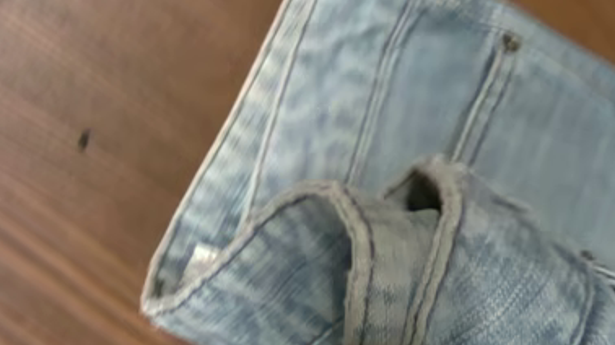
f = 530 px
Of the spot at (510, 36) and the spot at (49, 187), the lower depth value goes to the spot at (49, 187).
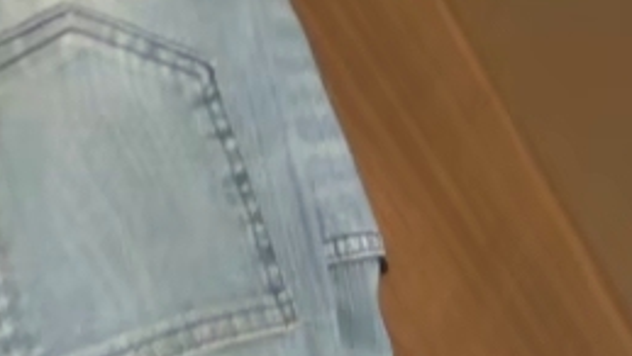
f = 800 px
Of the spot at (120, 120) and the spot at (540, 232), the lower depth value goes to the spot at (120, 120).
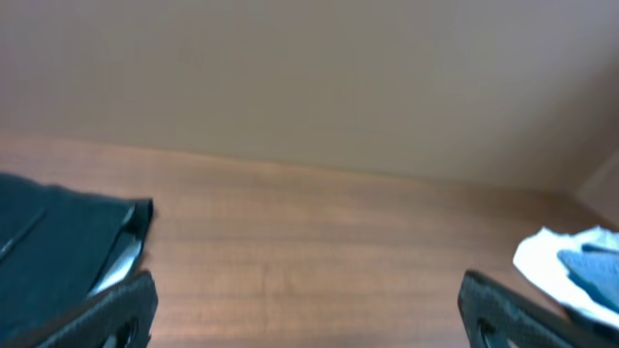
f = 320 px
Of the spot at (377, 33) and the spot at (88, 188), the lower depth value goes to the spot at (88, 188).
